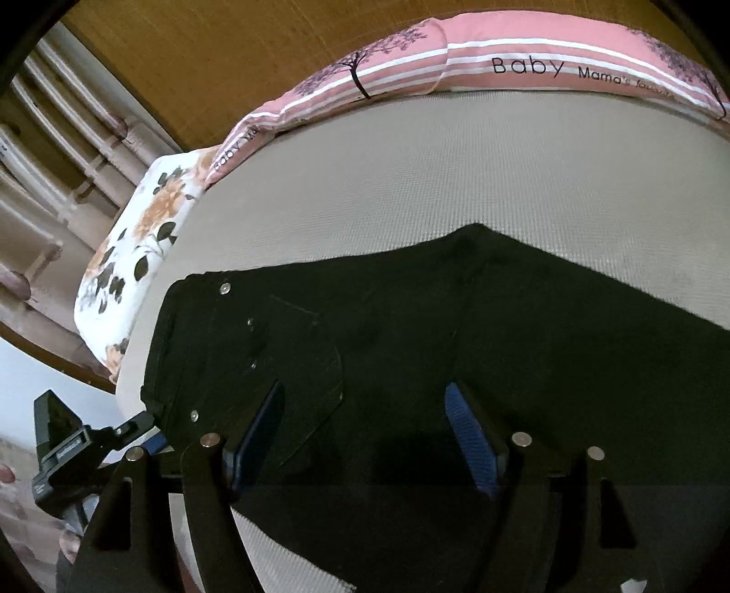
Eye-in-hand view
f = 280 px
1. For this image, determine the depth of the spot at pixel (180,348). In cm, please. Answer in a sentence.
Along the camera's viewing axis, the spot at pixel (180,348) is 21.3 centimeters out.
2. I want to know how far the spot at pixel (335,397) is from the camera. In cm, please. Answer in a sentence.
The spot at pixel (335,397) has a depth from the camera of 16.6 centimeters.
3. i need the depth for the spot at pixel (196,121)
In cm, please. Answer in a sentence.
In this image, the depth of the spot at pixel (196,121) is roughly 65.2 centimeters.
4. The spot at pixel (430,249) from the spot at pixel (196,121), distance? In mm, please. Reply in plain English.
Straight-line distance, the spot at pixel (430,249) to the spot at pixel (196,121): 962 millimeters.
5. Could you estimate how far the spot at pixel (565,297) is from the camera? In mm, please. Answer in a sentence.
The depth of the spot at pixel (565,297) is 129 millimeters.
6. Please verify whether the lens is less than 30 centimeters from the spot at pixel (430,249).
yes
